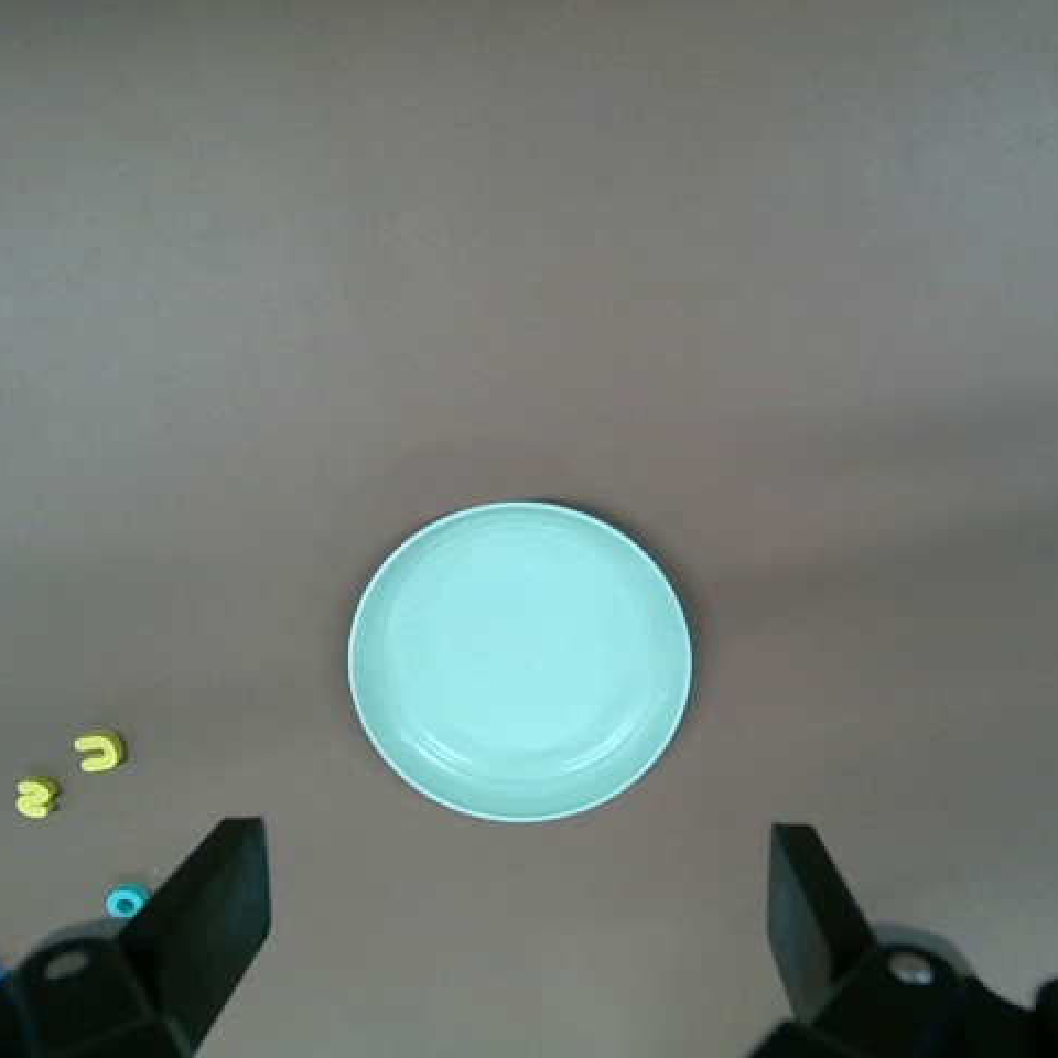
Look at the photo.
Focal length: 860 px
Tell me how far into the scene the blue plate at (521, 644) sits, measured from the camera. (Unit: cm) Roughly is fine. Looking through the camera, the blue plate at (521, 644) is about 51 cm away.
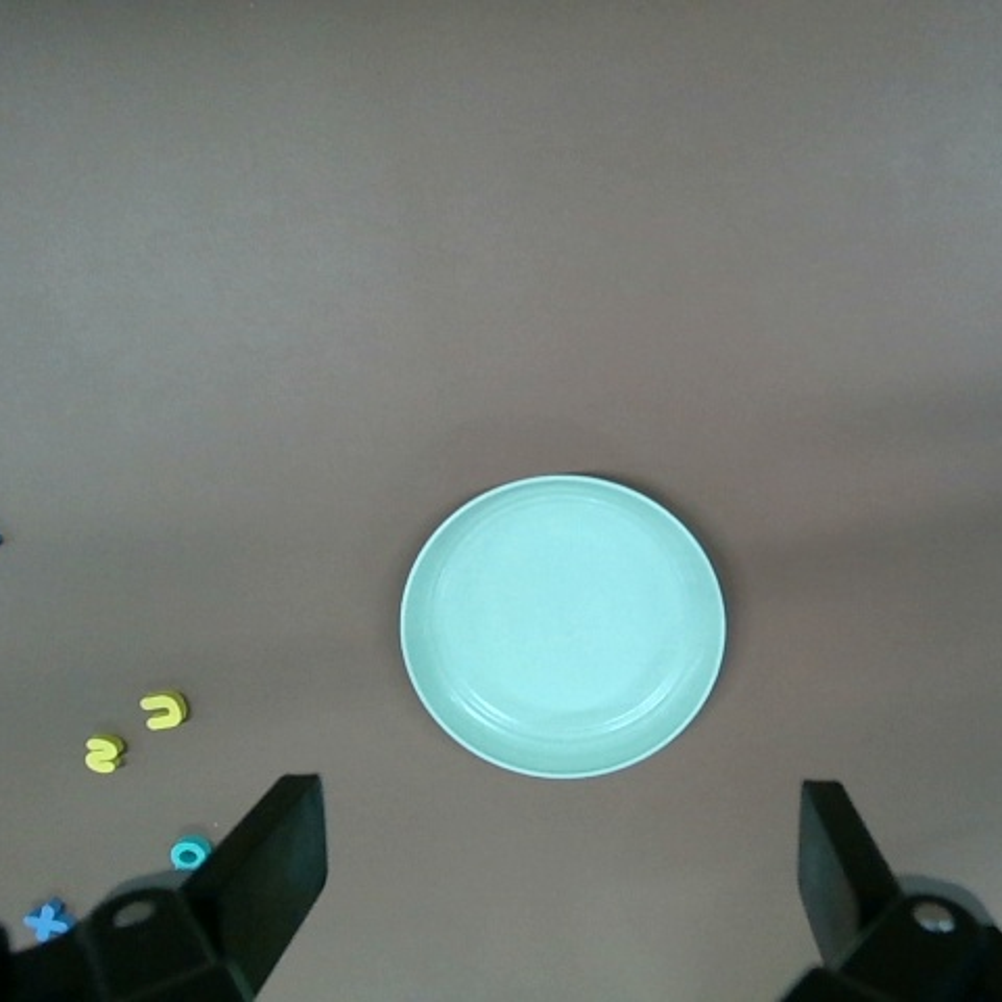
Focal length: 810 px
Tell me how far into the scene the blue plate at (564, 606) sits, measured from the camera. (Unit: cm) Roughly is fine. Looking through the camera, the blue plate at (564, 606) is about 51 cm away.
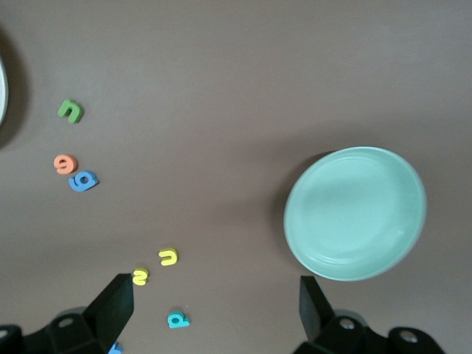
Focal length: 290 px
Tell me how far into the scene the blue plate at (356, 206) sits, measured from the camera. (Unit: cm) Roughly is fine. Looking through the camera, the blue plate at (356, 206) is about 41 cm away.
